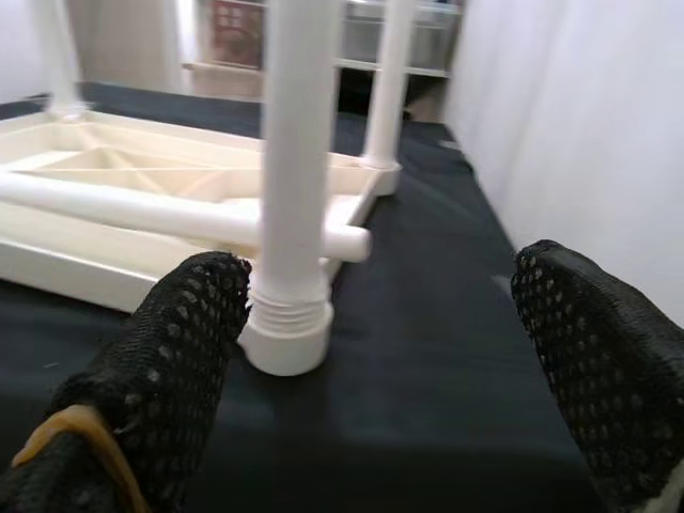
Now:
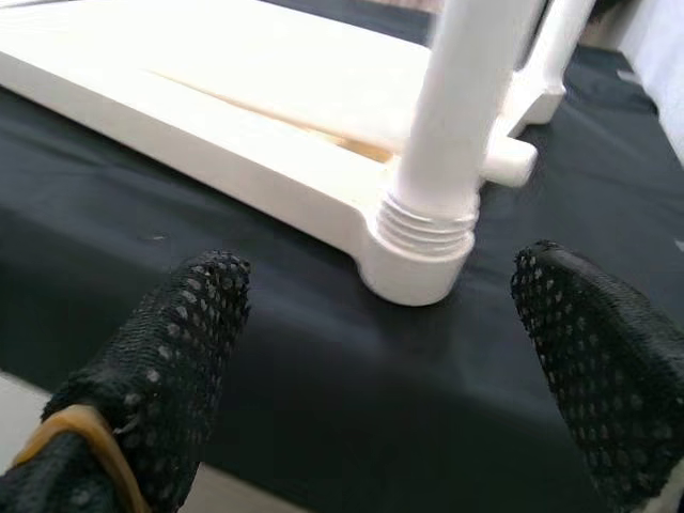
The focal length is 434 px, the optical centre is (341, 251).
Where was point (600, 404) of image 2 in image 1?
on the gripper
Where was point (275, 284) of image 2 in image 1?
hidden
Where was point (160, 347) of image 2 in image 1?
on the gripper
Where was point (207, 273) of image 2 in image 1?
on the gripper
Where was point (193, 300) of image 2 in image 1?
on the gripper
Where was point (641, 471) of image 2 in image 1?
on the gripper
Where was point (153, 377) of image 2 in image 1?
on the gripper
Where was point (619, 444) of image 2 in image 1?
on the gripper
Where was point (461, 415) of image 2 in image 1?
out of view
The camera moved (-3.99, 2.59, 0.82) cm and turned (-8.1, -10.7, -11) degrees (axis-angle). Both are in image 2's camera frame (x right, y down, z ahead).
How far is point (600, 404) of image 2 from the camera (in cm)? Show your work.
Same point in image 1: it moves with the camera, so can't triangulate
Depth: about 6.8 cm
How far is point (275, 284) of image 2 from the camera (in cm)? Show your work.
Same point in image 1: hidden, so can't triangulate
Depth: about 22.6 cm
